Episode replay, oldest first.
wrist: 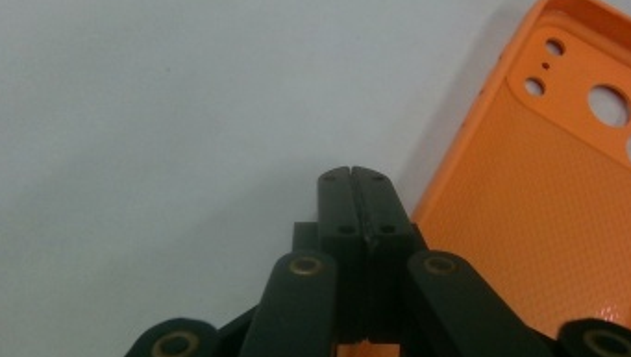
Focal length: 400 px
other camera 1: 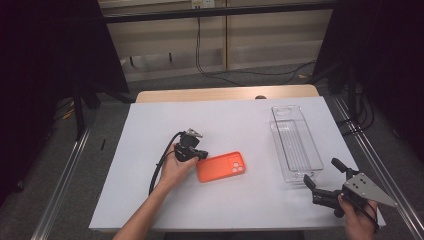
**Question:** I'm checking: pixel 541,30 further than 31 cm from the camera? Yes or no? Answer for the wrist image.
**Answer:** no

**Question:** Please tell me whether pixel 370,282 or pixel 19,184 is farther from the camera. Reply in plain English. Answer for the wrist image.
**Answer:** The more distant is pixel 19,184.

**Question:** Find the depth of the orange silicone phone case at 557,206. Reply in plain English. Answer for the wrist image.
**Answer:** 11.4 cm, roughly.

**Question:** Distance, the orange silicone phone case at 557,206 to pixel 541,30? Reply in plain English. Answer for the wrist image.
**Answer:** The distance is about 6.8 cm.

